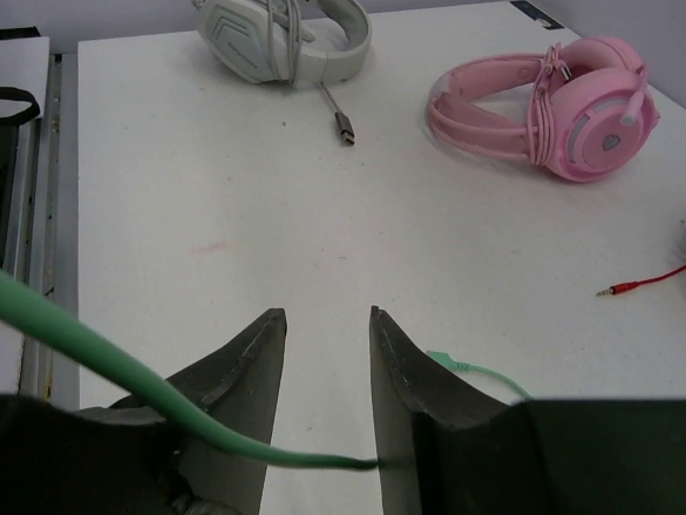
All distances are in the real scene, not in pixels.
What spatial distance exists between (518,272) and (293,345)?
0.196 meters

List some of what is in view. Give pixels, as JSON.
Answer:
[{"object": "cable", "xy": [88, 346]}]

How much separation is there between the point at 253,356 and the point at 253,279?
0.874 ft

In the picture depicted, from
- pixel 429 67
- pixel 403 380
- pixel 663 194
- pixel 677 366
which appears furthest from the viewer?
pixel 429 67

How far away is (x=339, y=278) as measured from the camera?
36.7cm

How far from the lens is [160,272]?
1.185 ft

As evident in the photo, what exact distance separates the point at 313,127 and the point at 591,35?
478 millimetres

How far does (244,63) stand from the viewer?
0.519m

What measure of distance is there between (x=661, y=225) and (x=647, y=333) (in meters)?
0.137

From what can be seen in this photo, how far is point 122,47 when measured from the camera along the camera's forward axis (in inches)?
23.46

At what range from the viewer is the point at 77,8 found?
1.960 feet

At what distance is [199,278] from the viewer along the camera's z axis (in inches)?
14.16

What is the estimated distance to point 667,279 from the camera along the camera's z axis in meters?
0.385

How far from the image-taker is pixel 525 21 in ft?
2.361

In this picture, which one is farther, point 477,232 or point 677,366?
point 477,232

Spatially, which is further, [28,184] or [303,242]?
[28,184]

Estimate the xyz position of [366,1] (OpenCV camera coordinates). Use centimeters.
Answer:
(3.6, -39.5, 71.5)

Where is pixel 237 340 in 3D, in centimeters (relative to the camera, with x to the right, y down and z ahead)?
(-2.6, 2.0, 11.2)
